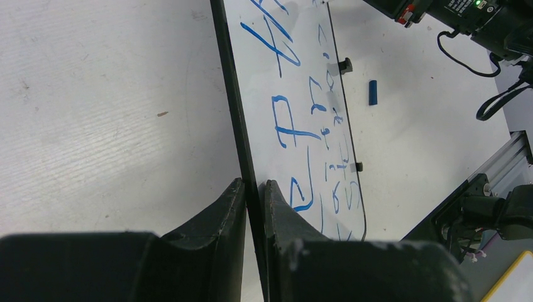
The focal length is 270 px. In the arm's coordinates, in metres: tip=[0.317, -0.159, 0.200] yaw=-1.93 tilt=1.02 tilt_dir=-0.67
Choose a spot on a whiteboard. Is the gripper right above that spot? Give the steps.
Whiteboard: pixel (295, 114)
Spot straight below the gripper: (189, 177)
Gap right in the picture: about 0.047 m
Gap up in the picture: about 0.050 m
Picture right, in the arm's axes = (cos(yaw), sin(yaw)) = (cos(-1.93), sin(-1.93)) = (-0.352, -0.936)
Picture up, in the arm's axes = (-sin(yaw), cos(yaw)) = (0.936, -0.352)
Move = gap right * picture right + gap up * picture up = 0.047 * (-0.352, -0.936) + 0.050 * (0.936, -0.352) = (0.030, -0.062) m
Target = tip + move = (0.317, -0.159) + (0.030, -0.062) = (0.347, -0.221) m
Length of the move = sqrt(0.030^2 + (-0.062)^2) = 0.069 m
Lined up (within 0.02 m)? 0.069 >= 0.02, so no
